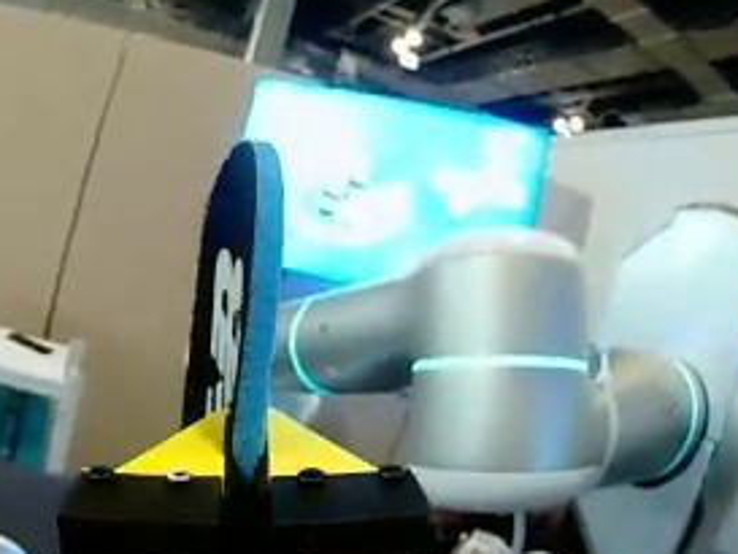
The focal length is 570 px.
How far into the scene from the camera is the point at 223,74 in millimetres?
1998

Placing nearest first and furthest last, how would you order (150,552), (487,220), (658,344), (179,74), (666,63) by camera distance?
(150,552), (658,344), (487,220), (179,74), (666,63)

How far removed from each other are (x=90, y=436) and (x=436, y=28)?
246.67 inches

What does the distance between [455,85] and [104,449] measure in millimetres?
6618

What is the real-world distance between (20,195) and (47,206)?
0.12 m

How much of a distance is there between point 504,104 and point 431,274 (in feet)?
25.19

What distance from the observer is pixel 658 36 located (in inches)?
225.96

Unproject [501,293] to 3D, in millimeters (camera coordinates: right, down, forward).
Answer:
(82, 11, 347)

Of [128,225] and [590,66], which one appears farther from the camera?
[590,66]

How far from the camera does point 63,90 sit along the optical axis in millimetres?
1819

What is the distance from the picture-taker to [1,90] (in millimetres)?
1739

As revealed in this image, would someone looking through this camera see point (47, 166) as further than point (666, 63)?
No

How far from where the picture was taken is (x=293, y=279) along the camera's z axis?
194.3 centimetres

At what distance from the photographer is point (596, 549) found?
20.57 inches

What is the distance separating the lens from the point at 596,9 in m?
5.65

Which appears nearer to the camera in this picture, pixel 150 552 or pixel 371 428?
pixel 150 552

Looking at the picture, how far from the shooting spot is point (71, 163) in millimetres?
1863

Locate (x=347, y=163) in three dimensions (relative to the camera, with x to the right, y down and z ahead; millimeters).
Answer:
(-68, -372, 1860)

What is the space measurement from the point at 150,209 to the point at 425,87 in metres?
6.16

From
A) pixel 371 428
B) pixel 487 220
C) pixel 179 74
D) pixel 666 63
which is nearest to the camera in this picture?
pixel 487 220

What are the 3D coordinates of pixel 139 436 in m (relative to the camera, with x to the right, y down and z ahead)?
(-0.860, 0.647, 2.044)

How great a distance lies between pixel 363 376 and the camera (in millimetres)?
466

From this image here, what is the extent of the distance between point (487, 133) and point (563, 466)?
5.166ft
